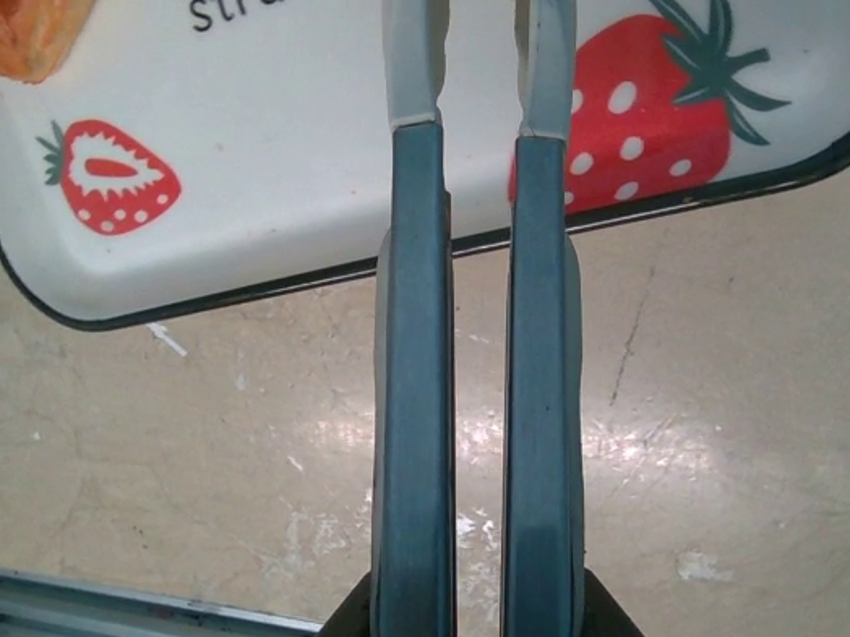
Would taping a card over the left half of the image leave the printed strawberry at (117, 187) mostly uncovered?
no
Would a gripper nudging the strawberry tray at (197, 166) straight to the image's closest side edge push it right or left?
left
